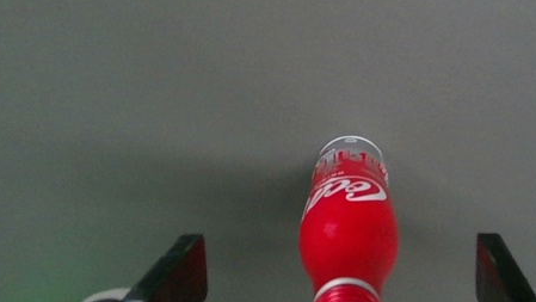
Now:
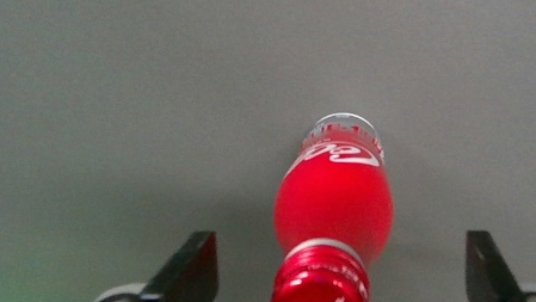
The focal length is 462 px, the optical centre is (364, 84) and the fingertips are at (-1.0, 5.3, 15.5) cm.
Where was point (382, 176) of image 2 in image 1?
[389, 207]
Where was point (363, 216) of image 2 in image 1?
[376, 252]
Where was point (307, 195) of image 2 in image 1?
[328, 234]
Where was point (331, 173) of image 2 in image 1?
[347, 213]
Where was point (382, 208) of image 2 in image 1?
[391, 240]
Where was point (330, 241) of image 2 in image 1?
[351, 280]
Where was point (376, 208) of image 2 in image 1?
[387, 242]
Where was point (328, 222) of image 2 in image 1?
[348, 261]
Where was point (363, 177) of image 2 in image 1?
[374, 213]
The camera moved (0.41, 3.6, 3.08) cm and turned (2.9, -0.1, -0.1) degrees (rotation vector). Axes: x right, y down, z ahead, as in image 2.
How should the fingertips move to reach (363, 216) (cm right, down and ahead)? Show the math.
In image 1: (376, 252)
Lens distortion: small
Without the rotation = (376, 252) rotated by (-2.9, 0.1, 0.1) degrees = (377, 279)
Parallax in y = 279 - 216 = 63 px
Pixels from centre = 279 - 84 = 195 px
Depth = (focal length × move down - pixels from centre × move ahead) / parallax = (462 × 3.6 - 195 × 3.08) / 63 = (1663.2 - 600.6) / 63 = 1062.6 / 63 = 16.9 cm
Right of the camera = (x - centre x) × depth / focal length = (363 - 364) × 16.9 / 462 = 0.0 cm
Down from the camera = (y - centre y) × depth / focal length = (216 - 84) × 16.9 / 462 = 4.8 cm
From the fingertips = (right, down, depth) - fingertips = (0.0, 4.8, 16.9) - (-1.0, 5.3, 15.5) = (1.0, -0.5, 1.4) cm
Would closing now pinch that exact spot? maybe
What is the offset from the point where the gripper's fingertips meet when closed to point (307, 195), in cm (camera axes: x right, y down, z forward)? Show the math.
In image 1: (328, 234)
Lens distortion: small
Without the rotation = (328, 234) rotated by (-2.9, 0.1, 0.1) degrees = (328, 260)
Parallax in y = 260 - 195 = 65 px
Pixels from centre = 260 - 84 = 176 px
Depth = (focal length × move down - pixels from centre × move ahead) / parallax = (462 × 3.6 - 176 × 3.08) / 65 = (1663.2 - 542.08) / 65 = 1121.12 / 65 = 17.2 cm
Right of the camera = (x - centre x) × depth / focal length = (307 - 364) × 17.2 / 462 = -2.1 cm
Down from the camera = (y - centre y) × depth / focal length = (195 - 84) × 17.2 / 462 = 4.1 cm
From the fingertips = (right, down, depth) - fingertips = (-2.1, 4.1, 17.2) - (-1.0, 5.3, 15.5) = (-1.1, -1.2, 1.7) cm
Would closing now pinch that exact spot? no
